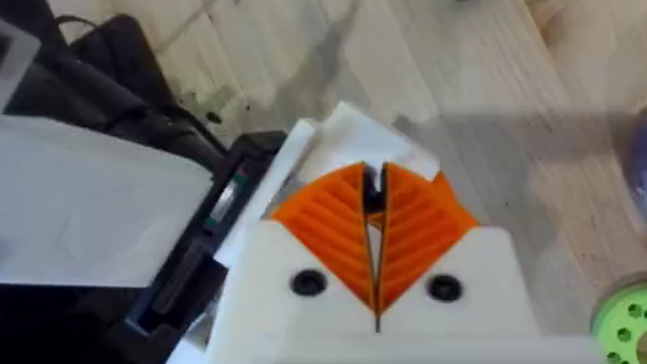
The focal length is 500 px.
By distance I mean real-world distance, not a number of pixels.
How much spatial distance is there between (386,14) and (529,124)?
0.456ft

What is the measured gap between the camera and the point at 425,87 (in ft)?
1.245

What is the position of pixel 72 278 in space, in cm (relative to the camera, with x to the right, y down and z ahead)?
(-9.0, 3.5, 19.1)

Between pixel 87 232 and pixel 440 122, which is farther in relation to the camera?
pixel 440 122

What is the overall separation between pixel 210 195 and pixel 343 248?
78 millimetres

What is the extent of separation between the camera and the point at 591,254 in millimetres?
361

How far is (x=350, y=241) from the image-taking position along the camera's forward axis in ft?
0.533

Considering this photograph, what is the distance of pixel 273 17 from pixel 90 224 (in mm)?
269

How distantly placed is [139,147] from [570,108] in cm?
30.1

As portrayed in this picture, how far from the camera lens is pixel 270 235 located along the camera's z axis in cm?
15.9

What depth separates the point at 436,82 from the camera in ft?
1.236

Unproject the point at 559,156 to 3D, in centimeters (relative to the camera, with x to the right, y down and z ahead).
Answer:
(17.6, -1.9, 35.9)

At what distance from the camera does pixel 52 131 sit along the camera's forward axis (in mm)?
164

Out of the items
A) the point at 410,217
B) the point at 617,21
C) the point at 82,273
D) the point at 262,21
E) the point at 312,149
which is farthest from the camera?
the point at 262,21

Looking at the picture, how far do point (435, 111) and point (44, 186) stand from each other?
0.922 feet

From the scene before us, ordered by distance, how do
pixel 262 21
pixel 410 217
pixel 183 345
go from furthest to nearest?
1. pixel 262 21
2. pixel 183 345
3. pixel 410 217

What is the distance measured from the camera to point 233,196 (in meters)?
0.216

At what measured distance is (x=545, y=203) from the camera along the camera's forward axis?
0.365 m

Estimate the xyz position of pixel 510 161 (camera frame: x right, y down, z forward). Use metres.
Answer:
(0.142, -0.015, 0.369)

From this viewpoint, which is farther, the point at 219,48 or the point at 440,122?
the point at 219,48

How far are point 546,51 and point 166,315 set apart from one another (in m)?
0.308

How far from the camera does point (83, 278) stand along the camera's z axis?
19.4 centimetres

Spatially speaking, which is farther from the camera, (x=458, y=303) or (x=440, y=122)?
(x=440, y=122)
